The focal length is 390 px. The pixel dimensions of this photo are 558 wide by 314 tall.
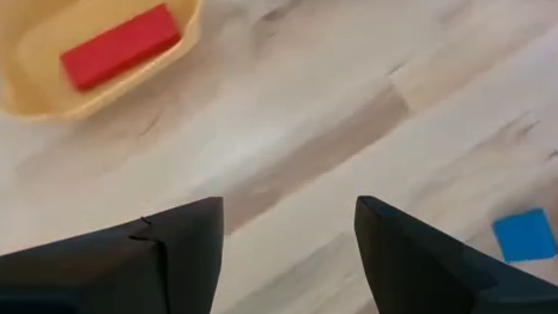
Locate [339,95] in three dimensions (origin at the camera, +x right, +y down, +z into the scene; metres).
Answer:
(0.047, -0.048, 0.307)

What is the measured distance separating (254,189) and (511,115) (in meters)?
0.210

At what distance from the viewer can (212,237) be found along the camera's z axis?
0.088 m

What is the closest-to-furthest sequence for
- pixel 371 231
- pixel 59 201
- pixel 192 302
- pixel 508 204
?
pixel 192 302, pixel 371 231, pixel 59 201, pixel 508 204

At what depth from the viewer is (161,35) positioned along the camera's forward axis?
28.4 cm

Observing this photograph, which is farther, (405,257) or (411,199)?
(411,199)

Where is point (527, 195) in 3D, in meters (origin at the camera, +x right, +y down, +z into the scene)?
(0.188, 0.029, 0.306)

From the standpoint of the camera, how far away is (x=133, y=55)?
28.1 centimetres

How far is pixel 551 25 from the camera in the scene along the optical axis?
32.5 cm

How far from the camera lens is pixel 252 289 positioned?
0.284 m

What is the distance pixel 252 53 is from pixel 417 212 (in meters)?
0.176

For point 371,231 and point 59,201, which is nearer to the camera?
point 371,231

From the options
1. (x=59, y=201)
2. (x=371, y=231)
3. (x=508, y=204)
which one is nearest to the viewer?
(x=371, y=231)

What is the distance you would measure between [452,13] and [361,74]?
0.305 ft

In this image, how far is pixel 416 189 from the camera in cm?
30.1

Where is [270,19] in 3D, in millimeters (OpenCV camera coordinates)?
(-8, -111, 311)

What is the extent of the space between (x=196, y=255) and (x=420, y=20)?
12.01 inches

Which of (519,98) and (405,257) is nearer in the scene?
(405,257)

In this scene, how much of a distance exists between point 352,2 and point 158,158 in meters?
0.200

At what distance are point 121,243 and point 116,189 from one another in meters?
0.245

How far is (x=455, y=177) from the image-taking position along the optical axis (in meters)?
0.304

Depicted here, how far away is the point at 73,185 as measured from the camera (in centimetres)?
28.5

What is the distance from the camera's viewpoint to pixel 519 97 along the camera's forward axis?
316mm
